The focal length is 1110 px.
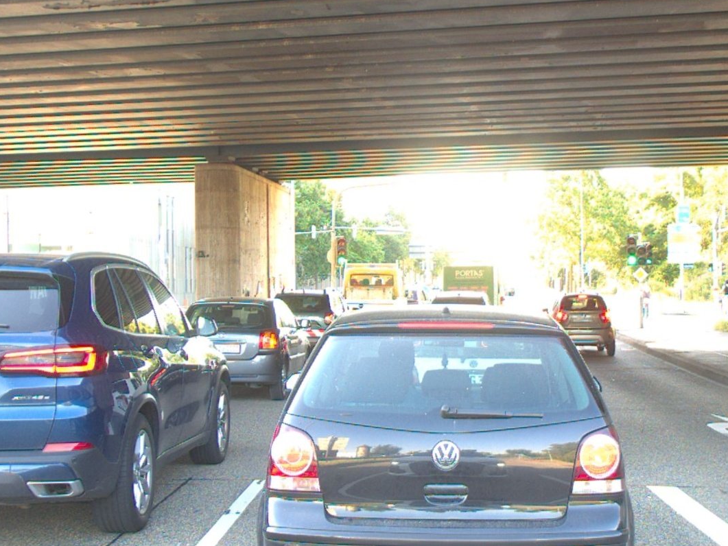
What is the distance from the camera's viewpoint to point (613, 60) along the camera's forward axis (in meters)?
17.9

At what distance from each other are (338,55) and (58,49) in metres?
4.26

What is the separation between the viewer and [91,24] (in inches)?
608

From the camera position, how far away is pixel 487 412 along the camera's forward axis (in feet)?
14.2

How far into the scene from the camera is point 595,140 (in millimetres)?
28535

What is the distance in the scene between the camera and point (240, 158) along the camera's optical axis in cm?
3195

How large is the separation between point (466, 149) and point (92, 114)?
35.7 ft

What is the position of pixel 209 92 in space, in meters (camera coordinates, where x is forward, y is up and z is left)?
(20.83, 3.18, 2.86)

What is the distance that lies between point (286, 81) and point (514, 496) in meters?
16.5

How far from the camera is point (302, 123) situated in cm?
2490

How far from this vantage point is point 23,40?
16.7 m

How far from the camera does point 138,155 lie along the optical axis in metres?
31.9

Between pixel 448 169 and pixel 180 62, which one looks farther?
pixel 448 169

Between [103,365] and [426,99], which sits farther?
[426,99]

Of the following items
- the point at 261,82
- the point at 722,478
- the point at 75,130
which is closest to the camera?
the point at 722,478

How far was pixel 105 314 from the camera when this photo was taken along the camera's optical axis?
6.75 meters

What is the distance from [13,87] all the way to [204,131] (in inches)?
248

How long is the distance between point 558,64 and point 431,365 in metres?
14.4

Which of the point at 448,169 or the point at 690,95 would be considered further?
the point at 448,169

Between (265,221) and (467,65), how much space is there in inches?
657

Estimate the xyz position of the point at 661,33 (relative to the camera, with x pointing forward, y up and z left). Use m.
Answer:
(16.36, 3.40, -4.43)

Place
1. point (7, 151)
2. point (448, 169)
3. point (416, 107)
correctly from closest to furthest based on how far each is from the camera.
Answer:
point (416, 107) < point (7, 151) < point (448, 169)

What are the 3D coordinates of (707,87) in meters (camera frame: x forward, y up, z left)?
(20.38, 3.30, -6.39)
